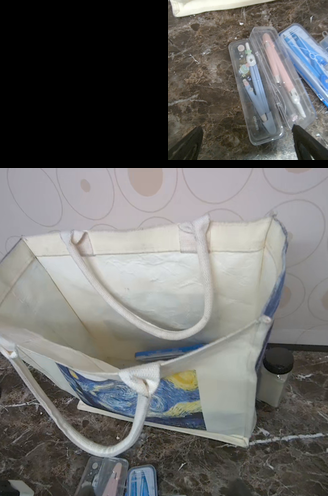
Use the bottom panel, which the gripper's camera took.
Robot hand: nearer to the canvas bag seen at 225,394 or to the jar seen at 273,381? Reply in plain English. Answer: Pretty sure it's the canvas bag.
